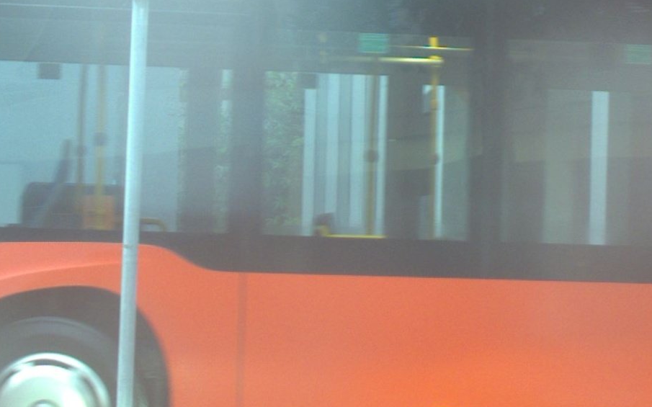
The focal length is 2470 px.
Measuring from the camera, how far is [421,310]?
11.7m

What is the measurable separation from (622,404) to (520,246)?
35.6 inches

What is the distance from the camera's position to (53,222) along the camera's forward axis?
11.5 meters

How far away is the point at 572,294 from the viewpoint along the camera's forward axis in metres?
11.8

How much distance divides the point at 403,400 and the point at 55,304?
5.58ft

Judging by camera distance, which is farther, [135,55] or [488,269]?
[135,55]

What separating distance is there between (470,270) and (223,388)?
4.41 ft

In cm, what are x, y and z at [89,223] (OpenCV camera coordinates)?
(-112, 9, 1170)

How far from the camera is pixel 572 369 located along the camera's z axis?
11791mm

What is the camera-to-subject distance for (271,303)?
11604 mm

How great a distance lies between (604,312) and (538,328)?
33 cm

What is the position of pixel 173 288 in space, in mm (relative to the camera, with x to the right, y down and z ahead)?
(-714, 395, 11556)

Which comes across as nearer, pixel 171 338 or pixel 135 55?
pixel 171 338

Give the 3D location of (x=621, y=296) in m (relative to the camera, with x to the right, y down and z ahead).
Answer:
(1.41, 0.44, 11.82)

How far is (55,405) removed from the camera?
455 inches

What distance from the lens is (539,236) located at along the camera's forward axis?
1184 centimetres

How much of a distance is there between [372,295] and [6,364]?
177 cm

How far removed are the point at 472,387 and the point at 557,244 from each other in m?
0.80

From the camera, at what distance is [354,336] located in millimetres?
11660

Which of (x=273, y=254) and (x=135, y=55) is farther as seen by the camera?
(x=135, y=55)

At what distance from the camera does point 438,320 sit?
461 inches
